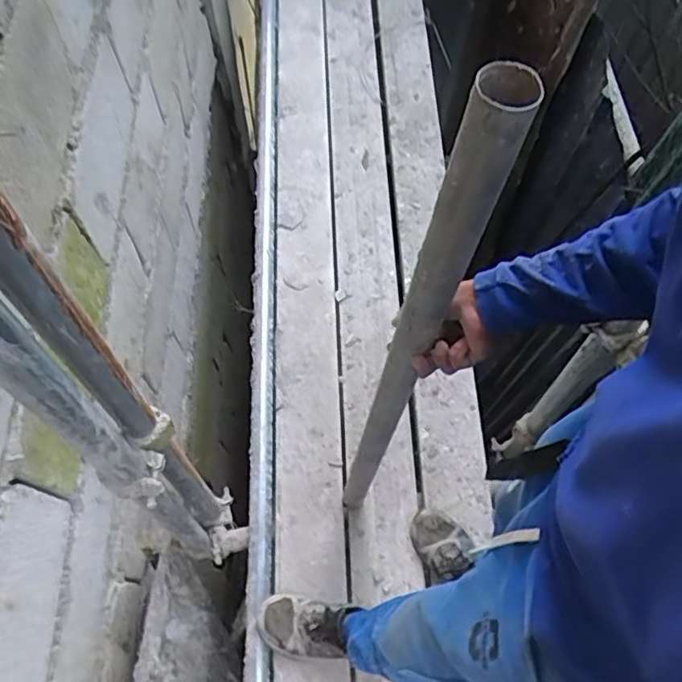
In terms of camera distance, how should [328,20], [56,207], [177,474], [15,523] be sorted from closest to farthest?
[15,523], [56,207], [177,474], [328,20]

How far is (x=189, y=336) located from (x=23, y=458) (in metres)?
1.039

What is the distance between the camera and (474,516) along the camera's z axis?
1328 millimetres

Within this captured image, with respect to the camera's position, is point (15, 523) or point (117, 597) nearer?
point (15, 523)

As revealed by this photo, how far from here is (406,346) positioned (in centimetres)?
69.6

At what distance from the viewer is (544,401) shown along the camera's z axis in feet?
3.816

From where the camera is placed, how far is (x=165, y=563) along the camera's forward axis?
3.867ft

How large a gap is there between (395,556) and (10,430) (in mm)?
820

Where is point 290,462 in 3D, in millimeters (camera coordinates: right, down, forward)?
(-110, 266, 1354)

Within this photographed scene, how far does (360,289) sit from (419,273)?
98.2 cm

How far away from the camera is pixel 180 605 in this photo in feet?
4.055

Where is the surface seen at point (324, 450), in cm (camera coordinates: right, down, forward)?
(-3.7, 24.6, 138.2)

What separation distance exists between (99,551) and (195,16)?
5.278 feet

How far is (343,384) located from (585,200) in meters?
0.857

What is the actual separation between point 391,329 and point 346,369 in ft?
0.492

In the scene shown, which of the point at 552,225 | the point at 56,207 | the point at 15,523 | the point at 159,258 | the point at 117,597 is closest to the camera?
the point at 15,523

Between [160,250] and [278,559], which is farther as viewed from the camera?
[160,250]

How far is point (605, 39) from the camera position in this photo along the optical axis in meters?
1.596

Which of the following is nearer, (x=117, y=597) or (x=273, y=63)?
(x=117, y=597)

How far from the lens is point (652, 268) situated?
0.493m

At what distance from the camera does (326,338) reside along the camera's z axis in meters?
1.515

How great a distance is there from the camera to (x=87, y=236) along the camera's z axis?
1012 mm

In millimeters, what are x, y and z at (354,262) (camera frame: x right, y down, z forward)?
(35, -205, 1610)
